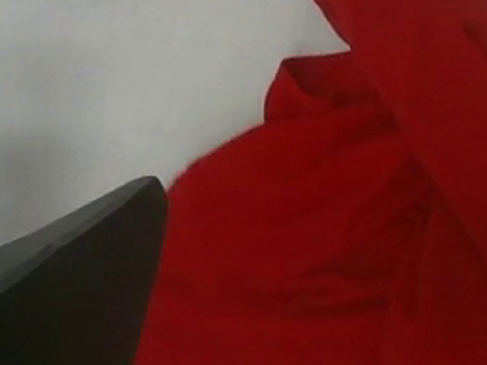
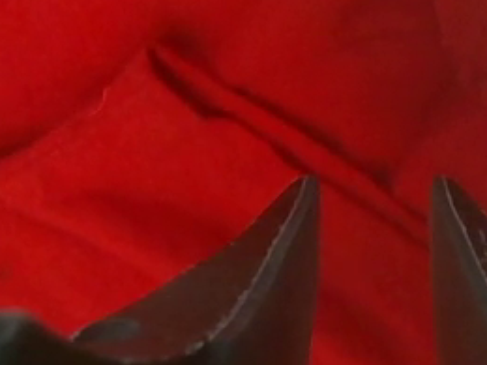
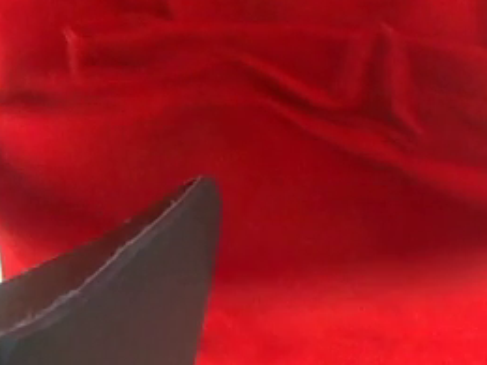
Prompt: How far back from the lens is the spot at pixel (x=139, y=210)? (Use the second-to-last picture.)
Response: 8.8 inches

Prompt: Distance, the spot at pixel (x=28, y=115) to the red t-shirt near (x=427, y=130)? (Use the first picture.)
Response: 11.2 inches

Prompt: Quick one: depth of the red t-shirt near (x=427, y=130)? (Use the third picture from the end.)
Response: 14.3 inches

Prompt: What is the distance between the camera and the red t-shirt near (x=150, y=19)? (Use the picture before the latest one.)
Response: 8.0 inches

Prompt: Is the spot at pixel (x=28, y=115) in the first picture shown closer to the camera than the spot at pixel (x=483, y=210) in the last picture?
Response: No

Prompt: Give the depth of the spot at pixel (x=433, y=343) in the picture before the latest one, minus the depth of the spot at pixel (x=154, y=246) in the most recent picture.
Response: 3.6 inches

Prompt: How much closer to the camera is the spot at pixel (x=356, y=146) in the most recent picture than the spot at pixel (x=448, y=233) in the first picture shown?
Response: 7.3 inches

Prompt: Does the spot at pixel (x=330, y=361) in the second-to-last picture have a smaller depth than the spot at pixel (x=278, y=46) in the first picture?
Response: Yes

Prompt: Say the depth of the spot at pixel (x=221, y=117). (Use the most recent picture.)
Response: 7.3 inches

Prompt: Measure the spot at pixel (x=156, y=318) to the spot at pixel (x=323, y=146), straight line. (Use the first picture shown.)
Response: 5.4 inches

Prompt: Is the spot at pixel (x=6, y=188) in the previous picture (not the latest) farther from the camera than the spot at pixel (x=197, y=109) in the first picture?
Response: No

